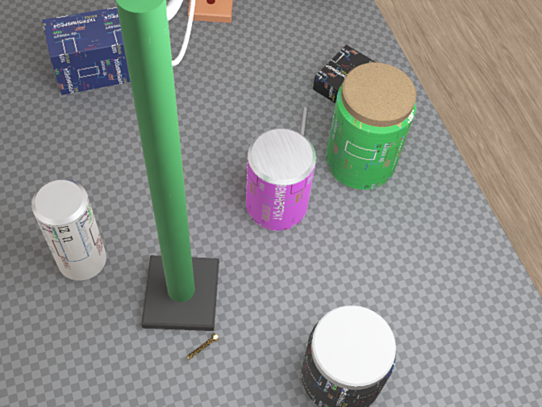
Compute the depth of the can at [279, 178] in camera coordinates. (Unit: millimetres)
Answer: about 770 millimeters
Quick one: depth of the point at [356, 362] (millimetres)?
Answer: about 686 millimeters
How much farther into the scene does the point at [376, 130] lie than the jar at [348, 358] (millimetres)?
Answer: about 104 millimeters
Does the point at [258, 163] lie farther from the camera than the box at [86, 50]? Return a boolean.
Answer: false
